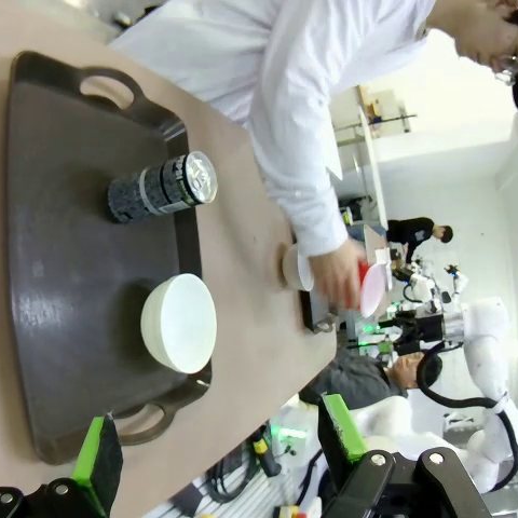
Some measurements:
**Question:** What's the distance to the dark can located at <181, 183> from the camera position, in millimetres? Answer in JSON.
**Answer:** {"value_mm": 353}

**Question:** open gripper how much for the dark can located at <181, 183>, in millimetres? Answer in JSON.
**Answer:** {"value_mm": 49}

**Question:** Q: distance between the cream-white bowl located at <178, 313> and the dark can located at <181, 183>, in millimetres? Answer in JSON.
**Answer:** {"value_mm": 144}

